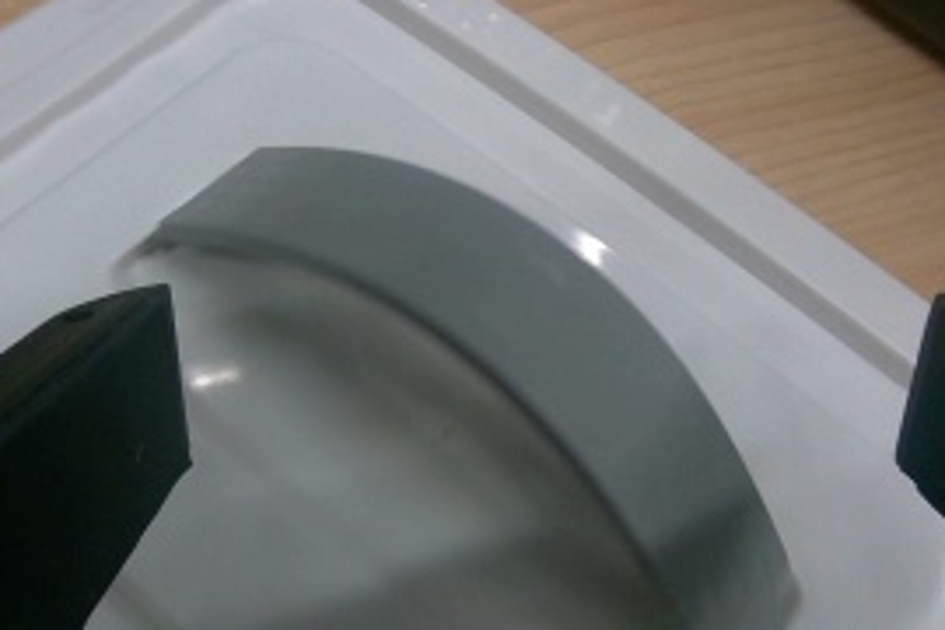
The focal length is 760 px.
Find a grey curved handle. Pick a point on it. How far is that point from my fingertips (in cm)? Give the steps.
Where the fingertips would meet: pixel (541, 337), depth ≈ 11.2 cm
Grey curved handle: pixel (362, 215), depth ≈ 10.7 cm
Ahead = object depth - fingertip depth = 10.7 - 11.2 = -0.5 cm
Right of the fingertips ≈ -2.6 cm
Down from the fingertips ≈ -1.8 cm
Distance = sqrt(ahead^2 + right^2 + down^2) = sqrt((-0.5)^2 + (-2.6)^2 + (-1.8)^2) = 3.2 cm
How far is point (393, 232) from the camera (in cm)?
10.5
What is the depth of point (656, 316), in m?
0.155
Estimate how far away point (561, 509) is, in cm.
13.3
